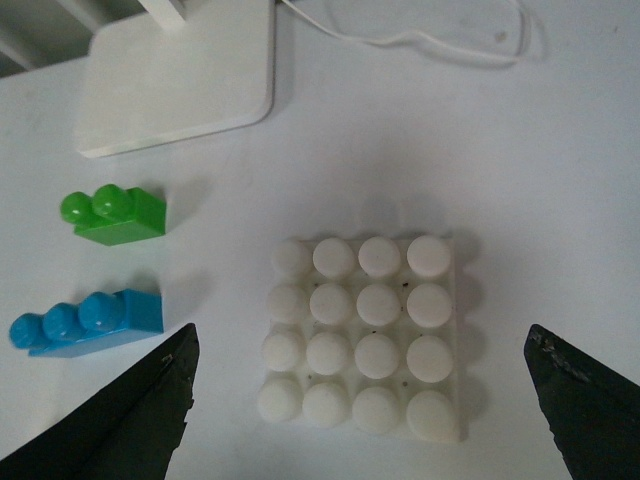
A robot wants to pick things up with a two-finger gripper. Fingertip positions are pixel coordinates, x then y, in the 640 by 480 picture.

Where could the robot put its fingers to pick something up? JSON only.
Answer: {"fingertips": [[84, 282], [90, 377]]}

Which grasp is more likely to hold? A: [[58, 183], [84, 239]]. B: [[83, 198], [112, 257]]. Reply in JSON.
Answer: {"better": "B", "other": "slips"}

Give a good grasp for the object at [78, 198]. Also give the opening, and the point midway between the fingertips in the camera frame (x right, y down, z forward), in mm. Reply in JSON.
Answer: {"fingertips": [[114, 252], [116, 182]], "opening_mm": 65, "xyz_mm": [-171, -24, 330]}

